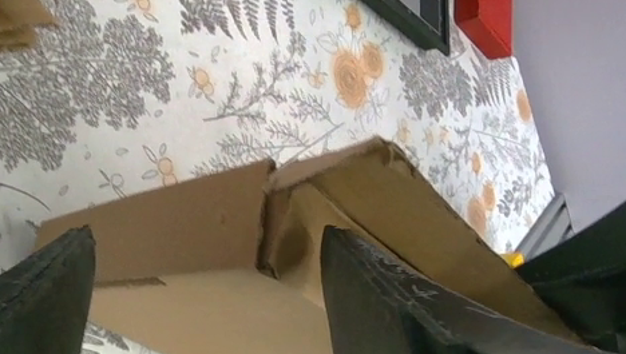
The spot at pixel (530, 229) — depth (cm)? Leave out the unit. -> 70
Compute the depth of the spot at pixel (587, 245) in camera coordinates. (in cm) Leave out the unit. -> 20
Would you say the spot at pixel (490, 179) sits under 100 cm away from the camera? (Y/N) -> Y
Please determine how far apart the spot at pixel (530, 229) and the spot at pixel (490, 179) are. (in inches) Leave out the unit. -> 4
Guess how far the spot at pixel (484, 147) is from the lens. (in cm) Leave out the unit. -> 63
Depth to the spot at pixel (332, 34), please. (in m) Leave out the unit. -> 0.44
